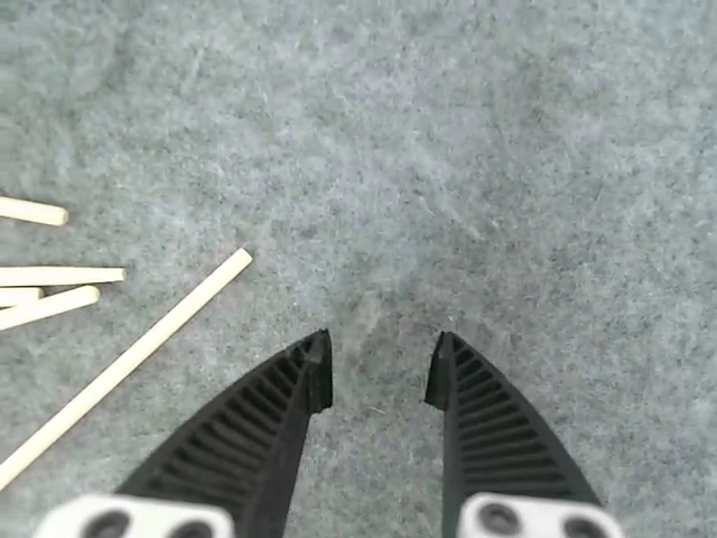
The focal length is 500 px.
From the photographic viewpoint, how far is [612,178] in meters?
0.18

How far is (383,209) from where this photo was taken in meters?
0.17

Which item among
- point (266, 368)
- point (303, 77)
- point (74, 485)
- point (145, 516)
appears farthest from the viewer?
point (303, 77)

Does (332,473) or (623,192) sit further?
(623,192)

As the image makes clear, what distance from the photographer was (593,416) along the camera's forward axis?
17.0 centimetres

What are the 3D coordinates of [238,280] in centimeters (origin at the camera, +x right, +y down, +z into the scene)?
(-4.2, 0.4, 16.2)

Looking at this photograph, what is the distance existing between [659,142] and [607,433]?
4.16 inches

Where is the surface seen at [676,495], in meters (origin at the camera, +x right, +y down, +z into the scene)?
(0.103, 0.076, 0.170)

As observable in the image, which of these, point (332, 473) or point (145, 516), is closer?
point (145, 516)

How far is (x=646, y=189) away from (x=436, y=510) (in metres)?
0.13

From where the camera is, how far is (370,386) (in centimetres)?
16.2

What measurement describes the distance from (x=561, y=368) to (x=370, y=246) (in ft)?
0.25

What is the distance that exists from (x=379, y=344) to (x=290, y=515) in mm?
58

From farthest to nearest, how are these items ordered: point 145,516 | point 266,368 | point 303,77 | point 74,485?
point 303,77 > point 74,485 > point 266,368 > point 145,516

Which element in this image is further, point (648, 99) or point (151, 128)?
point (648, 99)

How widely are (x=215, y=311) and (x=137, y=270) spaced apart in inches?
1.07

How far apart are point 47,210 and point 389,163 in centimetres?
10.8

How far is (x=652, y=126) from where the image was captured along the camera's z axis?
0.19 m

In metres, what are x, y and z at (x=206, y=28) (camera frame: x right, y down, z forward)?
(-0.055, -0.081, 0.171)

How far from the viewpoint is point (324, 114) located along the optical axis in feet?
0.56

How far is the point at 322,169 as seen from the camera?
0.17 meters

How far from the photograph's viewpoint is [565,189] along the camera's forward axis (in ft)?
0.59

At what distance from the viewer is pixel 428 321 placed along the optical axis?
167mm
